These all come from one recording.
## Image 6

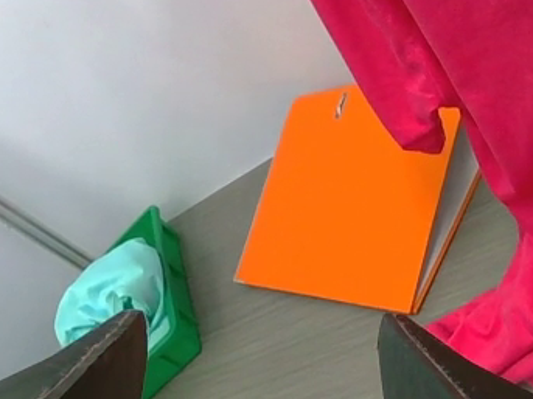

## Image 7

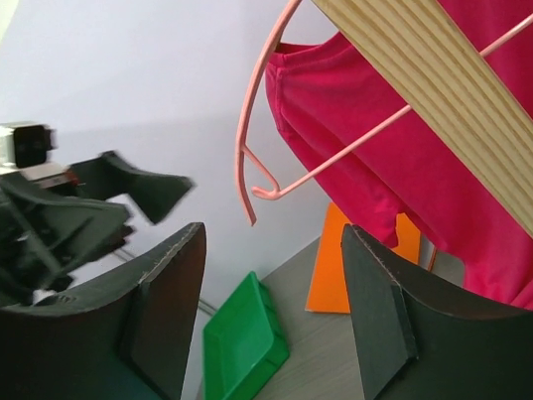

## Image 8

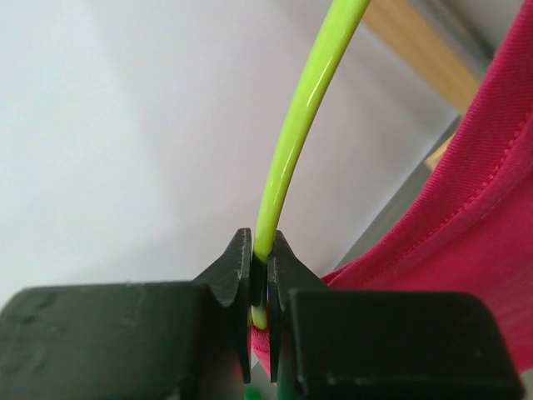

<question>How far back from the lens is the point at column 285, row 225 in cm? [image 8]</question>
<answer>68.6</answer>
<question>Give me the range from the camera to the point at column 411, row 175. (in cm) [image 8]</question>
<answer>69.4</answer>
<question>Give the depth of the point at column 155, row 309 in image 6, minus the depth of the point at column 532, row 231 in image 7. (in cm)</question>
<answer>55.8</answer>
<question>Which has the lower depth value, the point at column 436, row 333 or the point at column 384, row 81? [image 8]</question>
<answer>point at column 436, row 333</answer>
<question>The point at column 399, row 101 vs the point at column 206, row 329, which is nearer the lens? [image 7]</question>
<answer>point at column 399, row 101</answer>
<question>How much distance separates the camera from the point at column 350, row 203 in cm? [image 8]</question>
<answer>70.8</answer>
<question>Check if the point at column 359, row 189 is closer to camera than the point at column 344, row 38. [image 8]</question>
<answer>no</answer>
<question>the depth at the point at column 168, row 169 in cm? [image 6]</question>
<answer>107.2</answer>
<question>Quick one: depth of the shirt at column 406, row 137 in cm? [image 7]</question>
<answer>44.7</answer>
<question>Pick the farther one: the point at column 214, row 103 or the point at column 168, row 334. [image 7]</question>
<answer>point at column 214, row 103</answer>
